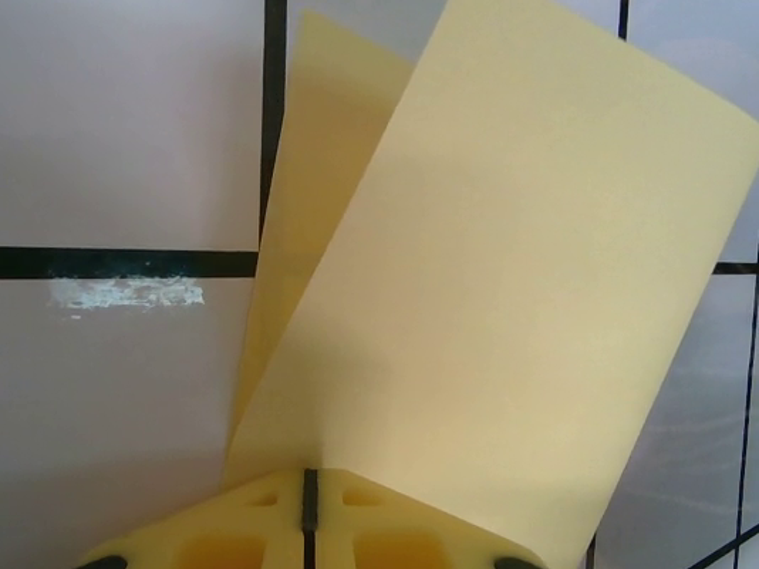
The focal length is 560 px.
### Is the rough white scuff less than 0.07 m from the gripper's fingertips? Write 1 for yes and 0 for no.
1

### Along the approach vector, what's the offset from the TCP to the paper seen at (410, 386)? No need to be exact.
Approximately 0.01 m

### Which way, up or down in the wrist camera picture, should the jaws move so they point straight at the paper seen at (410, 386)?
Up

